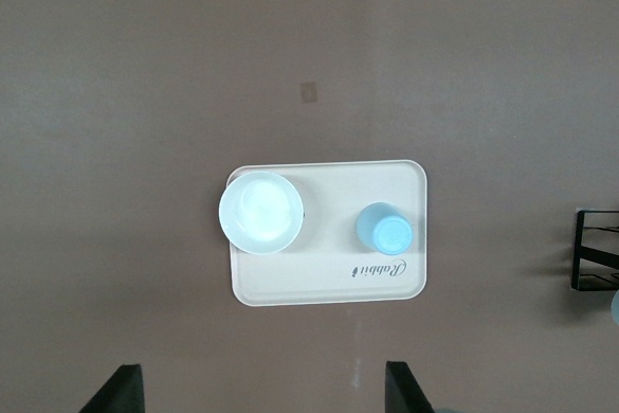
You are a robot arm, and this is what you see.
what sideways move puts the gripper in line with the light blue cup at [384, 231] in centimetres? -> right 13.4
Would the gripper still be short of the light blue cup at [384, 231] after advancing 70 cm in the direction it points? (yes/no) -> No
